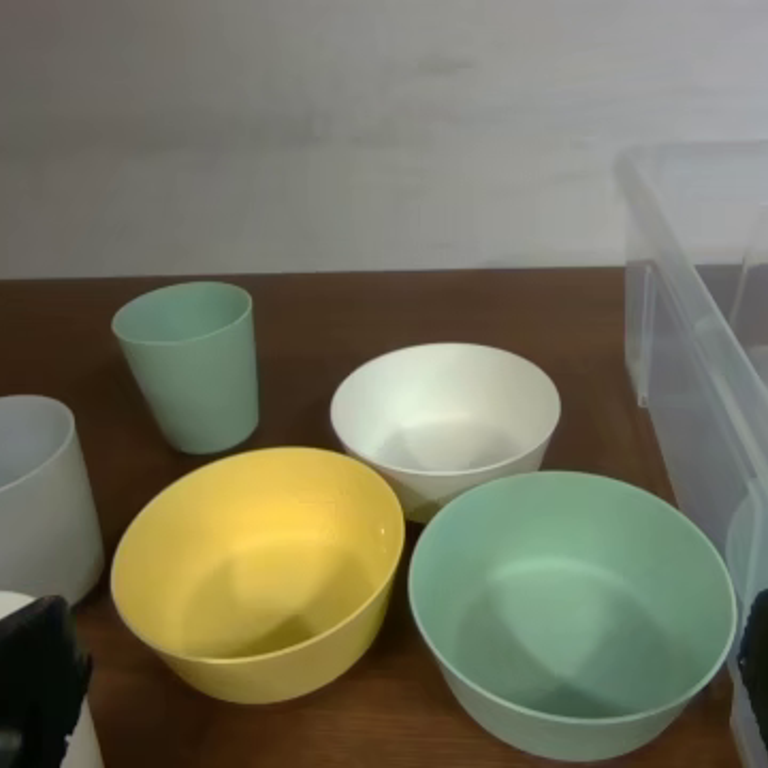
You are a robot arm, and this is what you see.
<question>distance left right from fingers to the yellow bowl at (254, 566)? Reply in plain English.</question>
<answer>The lateral move that lines the hand up with the yellow bowl is 7.4 centimetres to the left.</answer>
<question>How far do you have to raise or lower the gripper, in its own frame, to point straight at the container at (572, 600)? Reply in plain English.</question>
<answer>The up/down move of the end effector in its own frame that lines it up with the container at (572, 600) is 14.7 centimetres down.</answer>
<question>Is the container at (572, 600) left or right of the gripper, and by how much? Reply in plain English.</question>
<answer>For the fingers to line up with the container at (572, 600), the hand should shift 6.7 centimetres to the right.</answer>
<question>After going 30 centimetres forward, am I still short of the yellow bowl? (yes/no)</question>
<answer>no</answer>
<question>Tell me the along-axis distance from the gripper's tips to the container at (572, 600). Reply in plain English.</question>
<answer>Depth-wise, along the approach, the container at (572, 600) lies in front of the fingers by 16.1 centimetres.</answer>
